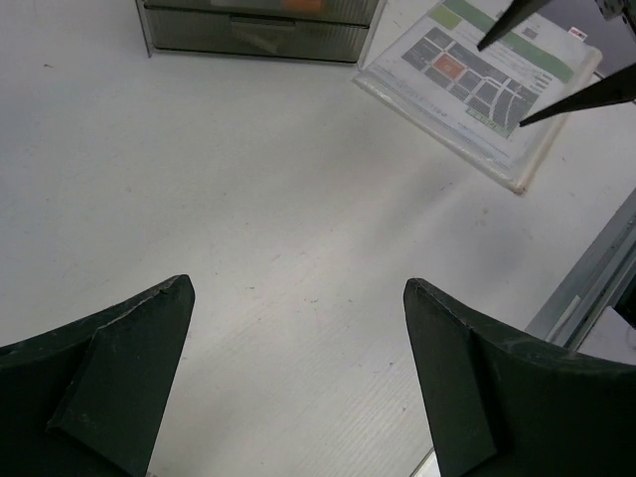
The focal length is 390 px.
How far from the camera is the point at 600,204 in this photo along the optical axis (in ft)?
1.502

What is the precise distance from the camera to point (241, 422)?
305 millimetres

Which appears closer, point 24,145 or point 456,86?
point 24,145

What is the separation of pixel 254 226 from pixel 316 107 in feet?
0.551

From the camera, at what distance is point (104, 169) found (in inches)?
14.68

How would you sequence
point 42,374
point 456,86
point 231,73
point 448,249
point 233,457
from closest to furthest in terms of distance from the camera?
point 42,374, point 233,457, point 448,249, point 231,73, point 456,86

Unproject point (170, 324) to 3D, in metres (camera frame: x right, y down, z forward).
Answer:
(-0.047, 0.027, 0.129)

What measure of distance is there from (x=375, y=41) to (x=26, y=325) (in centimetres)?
49.9

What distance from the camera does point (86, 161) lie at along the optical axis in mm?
373

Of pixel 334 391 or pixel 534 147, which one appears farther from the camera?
pixel 534 147

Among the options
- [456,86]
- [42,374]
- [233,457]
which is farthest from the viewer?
[456,86]

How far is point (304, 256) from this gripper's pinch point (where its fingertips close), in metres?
0.221

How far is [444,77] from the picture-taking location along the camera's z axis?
0.501m

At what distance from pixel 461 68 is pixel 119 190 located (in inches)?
17.55

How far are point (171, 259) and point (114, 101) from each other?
19.1 centimetres

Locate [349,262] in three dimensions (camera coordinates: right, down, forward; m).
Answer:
(0.037, 0.020, 0.375)

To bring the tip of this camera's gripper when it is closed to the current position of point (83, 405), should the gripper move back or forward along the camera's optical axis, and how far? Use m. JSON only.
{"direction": "back", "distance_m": 0.069}

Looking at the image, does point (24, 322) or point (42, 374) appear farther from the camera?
point (24, 322)

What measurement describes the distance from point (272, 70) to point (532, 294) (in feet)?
1.242

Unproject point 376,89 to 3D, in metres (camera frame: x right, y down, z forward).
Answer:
(0.080, -0.185, 0.473)

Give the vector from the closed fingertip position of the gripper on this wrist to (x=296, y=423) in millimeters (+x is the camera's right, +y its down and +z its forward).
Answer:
(-6, 128, 161)

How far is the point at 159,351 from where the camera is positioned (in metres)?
0.120

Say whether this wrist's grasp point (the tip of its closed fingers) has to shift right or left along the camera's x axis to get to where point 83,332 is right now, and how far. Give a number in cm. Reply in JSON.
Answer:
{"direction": "left", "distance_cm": 4.7}

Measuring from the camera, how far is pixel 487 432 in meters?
0.081

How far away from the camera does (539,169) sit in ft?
1.525

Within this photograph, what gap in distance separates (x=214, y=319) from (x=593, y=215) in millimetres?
439

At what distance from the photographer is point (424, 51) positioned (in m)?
0.515
